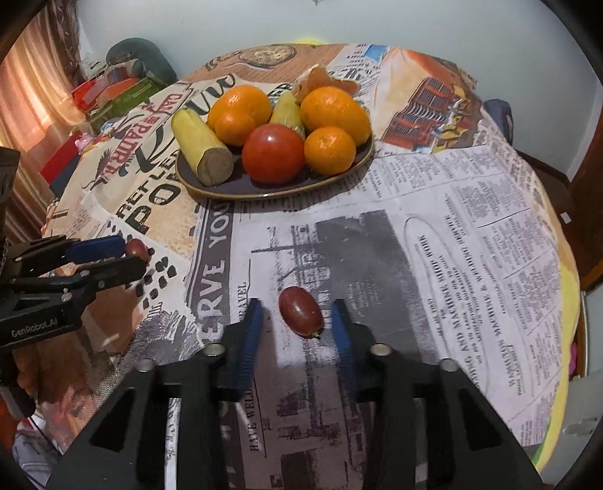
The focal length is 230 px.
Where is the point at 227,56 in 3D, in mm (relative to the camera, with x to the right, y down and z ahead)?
(-161, -463, 399)

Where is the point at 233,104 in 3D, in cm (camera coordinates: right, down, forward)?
(-5.5, -13.1, 17.6)

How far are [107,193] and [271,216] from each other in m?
0.247

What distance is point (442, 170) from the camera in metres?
0.169

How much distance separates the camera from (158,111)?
1.111 feet

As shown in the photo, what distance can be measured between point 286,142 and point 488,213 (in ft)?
0.563

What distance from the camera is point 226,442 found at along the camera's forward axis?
0.088m

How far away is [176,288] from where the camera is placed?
13.9 cm

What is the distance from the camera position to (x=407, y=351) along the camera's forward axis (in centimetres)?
10.5

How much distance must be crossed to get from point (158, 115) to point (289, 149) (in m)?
0.347

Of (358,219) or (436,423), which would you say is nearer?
(436,423)

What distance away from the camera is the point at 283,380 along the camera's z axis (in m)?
0.106

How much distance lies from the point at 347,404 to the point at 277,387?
0.119ft

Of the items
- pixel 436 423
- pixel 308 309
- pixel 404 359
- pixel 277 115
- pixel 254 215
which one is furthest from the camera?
pixel 277 115

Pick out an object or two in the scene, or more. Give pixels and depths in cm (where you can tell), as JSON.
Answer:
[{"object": "dark plate", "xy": [211, 190], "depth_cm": 17.0}, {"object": "red tomato", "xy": [273, 158], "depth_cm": 15.3}, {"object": "cushion", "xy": [151, 58]}]

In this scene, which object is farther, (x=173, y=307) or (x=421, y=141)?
(x=421, y=141)

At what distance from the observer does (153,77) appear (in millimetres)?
979

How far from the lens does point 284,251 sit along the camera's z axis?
0.488ft
